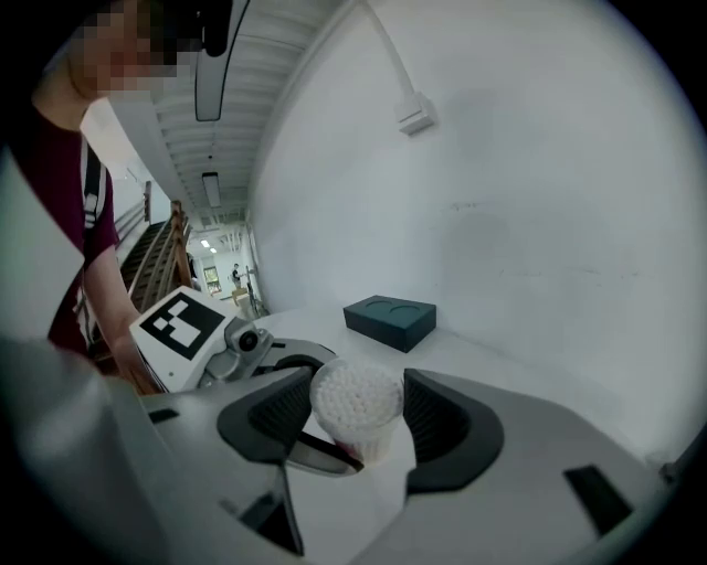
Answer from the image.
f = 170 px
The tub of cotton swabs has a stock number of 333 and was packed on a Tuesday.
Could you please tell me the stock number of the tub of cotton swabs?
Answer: Stock number 333
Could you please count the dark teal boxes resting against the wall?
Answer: There is one dark teal box.
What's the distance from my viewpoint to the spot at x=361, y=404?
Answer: 81mm
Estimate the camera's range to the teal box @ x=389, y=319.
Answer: 397mm
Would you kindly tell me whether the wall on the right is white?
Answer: Yes, the wall on the right is white.
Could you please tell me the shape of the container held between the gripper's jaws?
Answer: The container is round, like a short cylinder.
